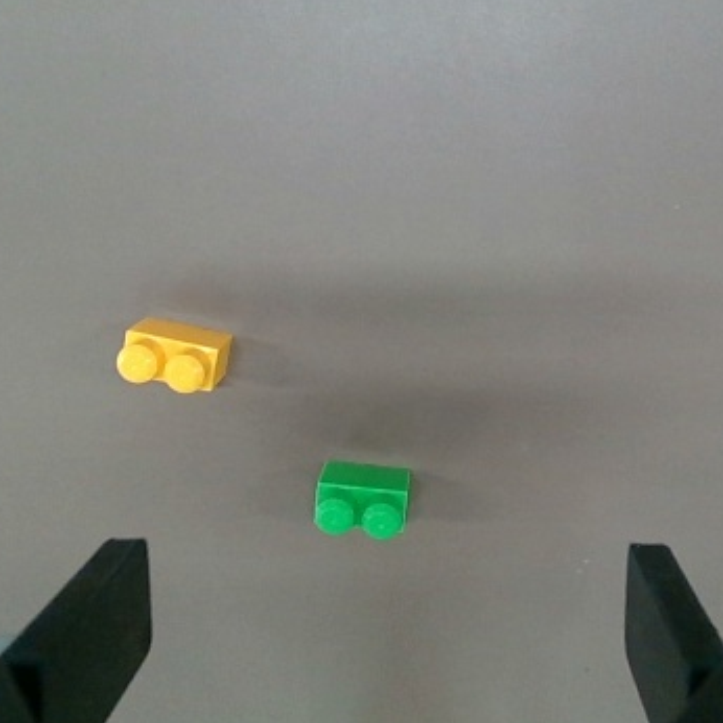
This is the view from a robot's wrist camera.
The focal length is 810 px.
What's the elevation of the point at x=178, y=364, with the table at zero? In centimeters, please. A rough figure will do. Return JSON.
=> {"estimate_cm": 6}
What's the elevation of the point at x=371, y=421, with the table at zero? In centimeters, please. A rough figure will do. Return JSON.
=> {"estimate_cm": 0}
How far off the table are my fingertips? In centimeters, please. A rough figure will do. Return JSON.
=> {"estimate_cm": 40}
